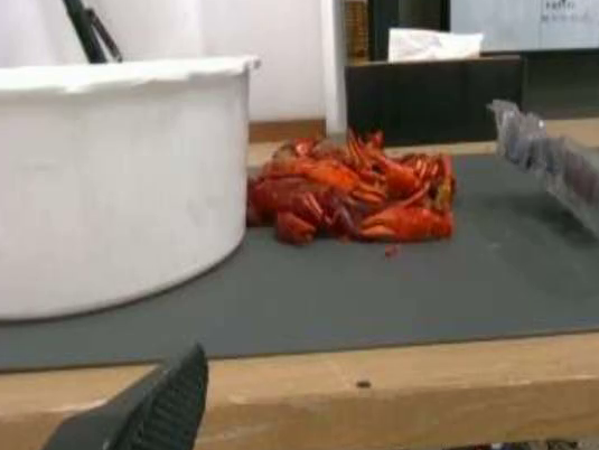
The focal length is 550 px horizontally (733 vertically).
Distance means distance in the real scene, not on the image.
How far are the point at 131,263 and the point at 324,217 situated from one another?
12.9 centimetres

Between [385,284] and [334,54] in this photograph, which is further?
[334,54]

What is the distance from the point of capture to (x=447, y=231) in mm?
361

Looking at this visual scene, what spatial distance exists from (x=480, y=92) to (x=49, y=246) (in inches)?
21.51

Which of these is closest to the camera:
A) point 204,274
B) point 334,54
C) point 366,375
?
point 366,375

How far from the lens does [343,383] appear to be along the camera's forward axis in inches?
8.84

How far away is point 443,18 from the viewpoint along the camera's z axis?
2.445 meters

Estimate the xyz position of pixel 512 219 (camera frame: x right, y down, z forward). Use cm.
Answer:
(15.6, -0.3, 38.5)

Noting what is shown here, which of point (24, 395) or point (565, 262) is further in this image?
point (565, 262)

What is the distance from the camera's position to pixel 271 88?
85.8 centimetres

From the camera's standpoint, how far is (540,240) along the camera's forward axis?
1.123 feet

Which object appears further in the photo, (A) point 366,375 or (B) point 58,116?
(B) point 58,116

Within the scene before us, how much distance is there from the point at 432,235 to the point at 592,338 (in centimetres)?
14.1

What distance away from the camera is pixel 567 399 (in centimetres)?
20.9

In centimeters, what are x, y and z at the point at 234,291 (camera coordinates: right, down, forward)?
(-3.6, 2.9, 31.8)

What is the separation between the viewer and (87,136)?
288 mm

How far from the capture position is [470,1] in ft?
7.789

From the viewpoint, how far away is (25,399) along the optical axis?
0.248 meters

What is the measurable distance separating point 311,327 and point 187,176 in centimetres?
10.3

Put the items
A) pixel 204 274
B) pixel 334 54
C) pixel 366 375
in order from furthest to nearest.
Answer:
pixel 334 54 → pixel 204 274 → pixel 366 375

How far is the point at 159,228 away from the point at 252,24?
576 millimetres

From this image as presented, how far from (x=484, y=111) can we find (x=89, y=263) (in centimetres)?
53.9

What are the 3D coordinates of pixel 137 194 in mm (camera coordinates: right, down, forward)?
(-84, -11, 307)
